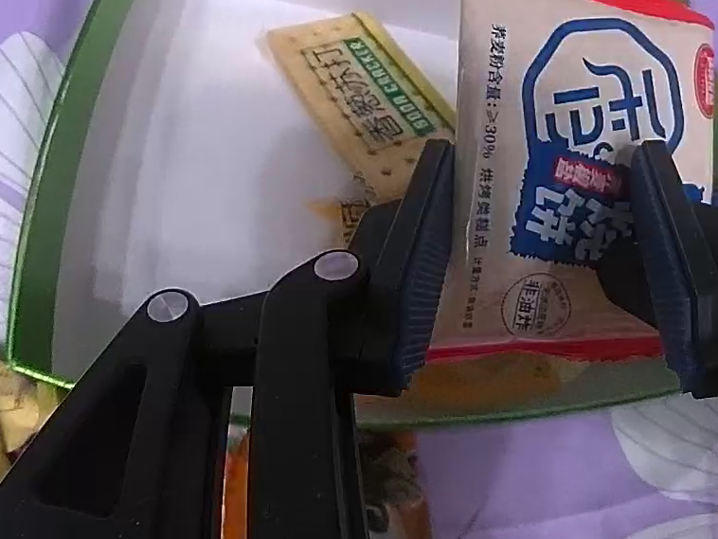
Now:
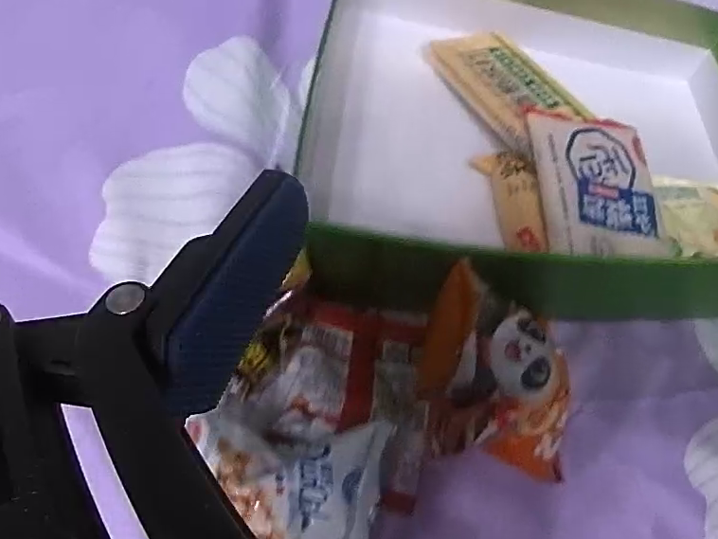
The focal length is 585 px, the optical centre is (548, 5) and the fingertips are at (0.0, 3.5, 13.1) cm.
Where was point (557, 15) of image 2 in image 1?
out of view
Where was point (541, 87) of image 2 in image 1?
[408, 97]
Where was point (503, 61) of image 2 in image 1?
[362, 58]
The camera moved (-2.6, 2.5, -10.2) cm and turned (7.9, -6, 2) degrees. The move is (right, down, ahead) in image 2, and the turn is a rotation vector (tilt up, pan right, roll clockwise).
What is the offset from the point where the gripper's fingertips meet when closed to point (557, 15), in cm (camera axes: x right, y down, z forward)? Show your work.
Same point in image 1: out of view, so can't triangulate
Depth ~ 38.1 cm
Right of the camera = (x - centre x) * depth / focal length = (557 - 548) * 38.1 / 585 = 0.6 cm
Down from the camera = (y - centre y) * depth / focal length = (15 - 5) * 38.1 / 585 = 0.7 cm
From the fingertips = (right, down, depth) - fingertips = (0.6, 0.7, 38.1) - (0.0, 3.5, 13.1) = (0.6, -2.8, 25.0) cm
Is that point where the fingertips would close? no
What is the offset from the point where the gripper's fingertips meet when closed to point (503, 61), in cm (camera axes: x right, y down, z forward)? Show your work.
Same point in image 1: (362, 58)
Lens distortion: small
Corrected for the turn = (362, 58) rotated by (-7.9, 6, -2) degrees = (428, 144)
Parallax in y = 144 - 61 = 83 px
Pixels from centre = 144 - 5 = 139 px
Depth = (focal length * move down - pixels from centre * move ahead) / parallax = (585 * 2.5 - 139 * (-10.2)) / 83 = (1462.5 - (-1417.8)) / 83 = 2880.3 / 83 = 34.7 cm
Right of the camera = (x - centre x) * depth / focal length = (503 - 548) * 34.7 / 585 = -2.7 cm
Down from the camera = (y - centre y) * depth / focal length = (61 - 5) * 34.7 / 585 = 3.3 cm
From the fingertips = (right, down, depth) - fingertips = (-2.7, 3.3, 34.7) - (0.0, 3.5, 13.1) = (-2.7, -0.2, 21.6) cm
Is that point where the fingertips would close? no
